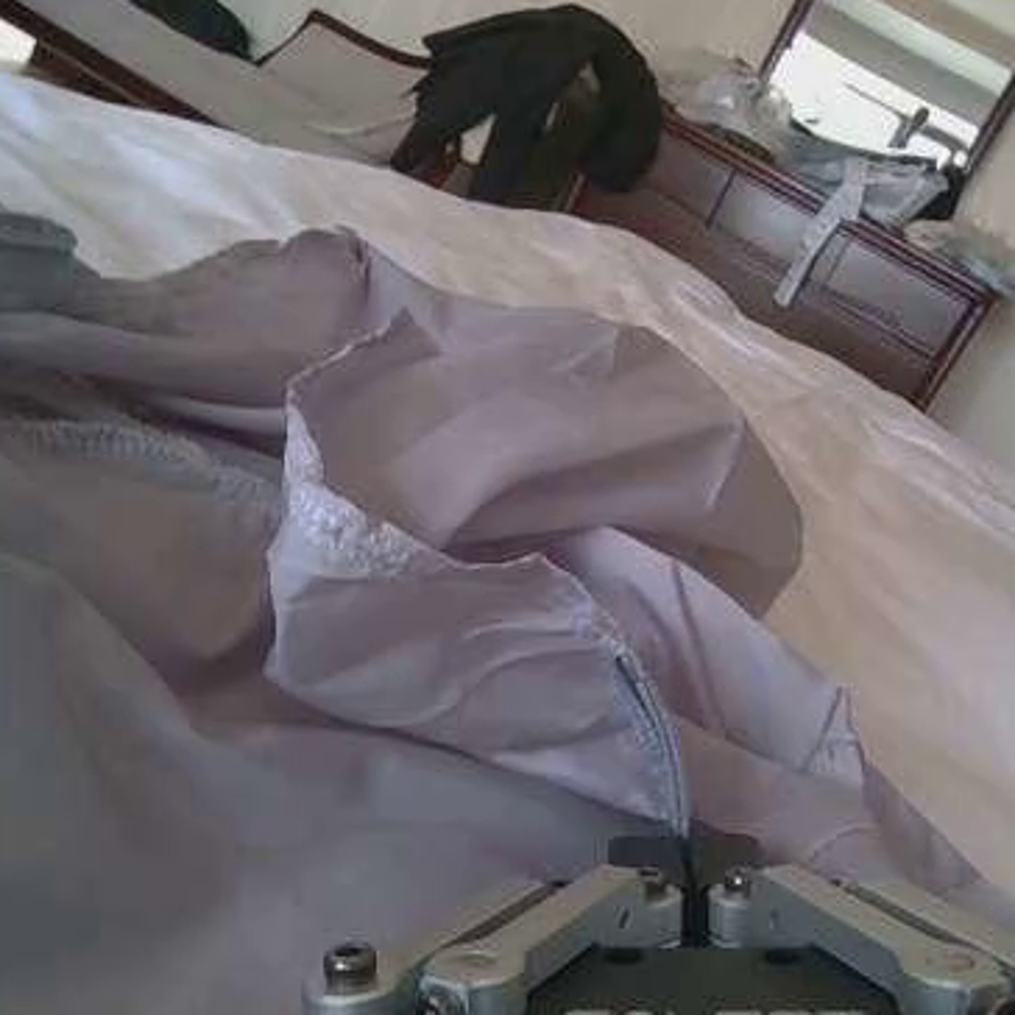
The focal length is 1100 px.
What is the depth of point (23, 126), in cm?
48.3
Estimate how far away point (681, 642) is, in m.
0.24
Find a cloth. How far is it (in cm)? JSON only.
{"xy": [508, 65], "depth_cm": 268.8}
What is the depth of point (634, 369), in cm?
32.2
